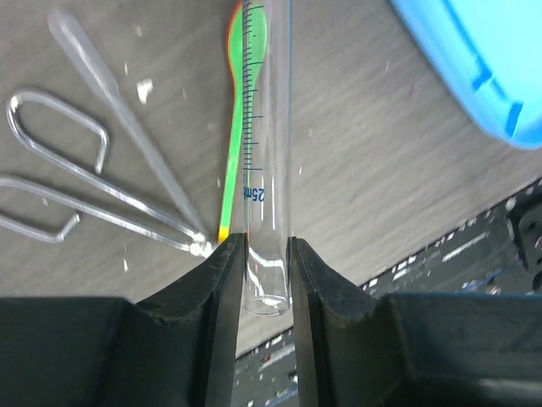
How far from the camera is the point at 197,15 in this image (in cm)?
16.2

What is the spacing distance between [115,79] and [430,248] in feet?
0.773

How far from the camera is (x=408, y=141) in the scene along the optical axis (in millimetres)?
213

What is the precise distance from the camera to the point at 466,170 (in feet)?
0.758

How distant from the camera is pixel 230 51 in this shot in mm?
171

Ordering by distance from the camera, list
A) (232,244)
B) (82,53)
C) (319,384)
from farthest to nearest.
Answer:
(82,53) → (232,244) → (319,384)

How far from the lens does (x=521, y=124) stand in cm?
21.2

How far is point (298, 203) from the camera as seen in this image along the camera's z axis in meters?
0.216

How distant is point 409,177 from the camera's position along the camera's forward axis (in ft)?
0.736

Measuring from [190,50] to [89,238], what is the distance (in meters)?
0.121

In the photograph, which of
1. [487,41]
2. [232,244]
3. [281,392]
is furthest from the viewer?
[281,392]

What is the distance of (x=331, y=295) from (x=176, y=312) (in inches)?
1.44

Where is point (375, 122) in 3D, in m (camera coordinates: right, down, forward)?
(0.063, -0.049, 0.203)

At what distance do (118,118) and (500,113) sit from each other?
0.223 meters

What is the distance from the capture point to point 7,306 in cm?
3.4

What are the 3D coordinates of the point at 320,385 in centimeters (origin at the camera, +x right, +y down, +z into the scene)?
(1.0, 3.8, 7.1)

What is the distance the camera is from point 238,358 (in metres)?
0.264

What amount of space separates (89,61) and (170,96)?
39 millimetres

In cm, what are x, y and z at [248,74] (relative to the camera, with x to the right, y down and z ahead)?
(-0.9, -5.2, 13.5)

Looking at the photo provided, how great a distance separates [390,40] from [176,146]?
0.131 metres

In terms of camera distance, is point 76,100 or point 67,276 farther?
point 67,276

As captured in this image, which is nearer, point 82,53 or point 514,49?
point 82,53
